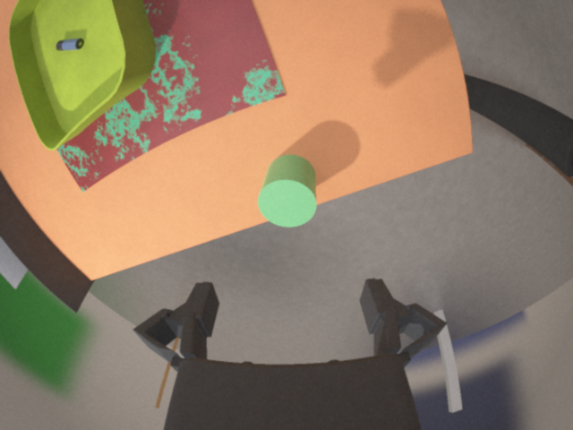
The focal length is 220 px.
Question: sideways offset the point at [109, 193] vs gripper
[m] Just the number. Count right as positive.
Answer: -0.279

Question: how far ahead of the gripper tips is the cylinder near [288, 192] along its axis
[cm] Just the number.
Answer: 8.2

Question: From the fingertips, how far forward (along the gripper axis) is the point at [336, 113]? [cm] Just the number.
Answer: 11.6

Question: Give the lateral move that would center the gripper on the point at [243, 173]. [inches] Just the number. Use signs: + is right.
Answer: -1.8

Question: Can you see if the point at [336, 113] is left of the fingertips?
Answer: No.

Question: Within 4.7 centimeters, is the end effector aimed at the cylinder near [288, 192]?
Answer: Yes.

